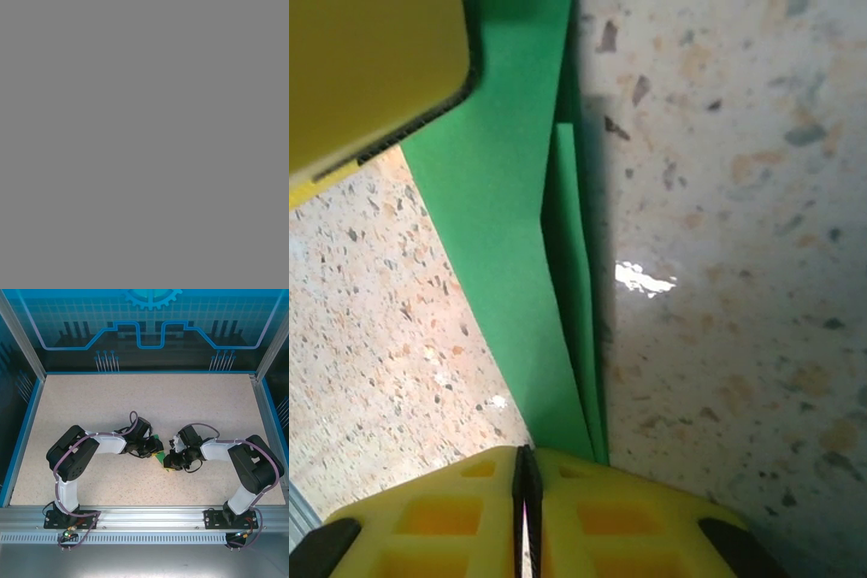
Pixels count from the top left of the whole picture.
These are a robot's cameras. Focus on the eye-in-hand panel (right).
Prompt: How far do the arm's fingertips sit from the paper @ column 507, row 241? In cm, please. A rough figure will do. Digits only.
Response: 5

